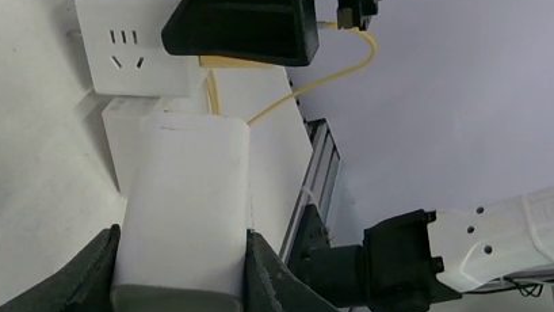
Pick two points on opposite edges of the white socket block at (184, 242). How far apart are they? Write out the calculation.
True size ≈ 2.9 cm
Edge pixels: (121, 238), (245, 247)
Size in the image = √((245 − 121)² + (247 − 238)²) = 124 px
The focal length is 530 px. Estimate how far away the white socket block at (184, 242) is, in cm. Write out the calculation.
Distance = focal length × true size / size in the image = 530 × 2.9 / 124 = 12.4 cm
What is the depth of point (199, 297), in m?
0.117
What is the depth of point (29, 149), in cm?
26.6
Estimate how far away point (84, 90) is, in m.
0.314
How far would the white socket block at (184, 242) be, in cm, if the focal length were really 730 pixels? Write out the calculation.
Distance = focal length × true size / size in the image = 730 × 2.9 / 124 = 17.1 cm
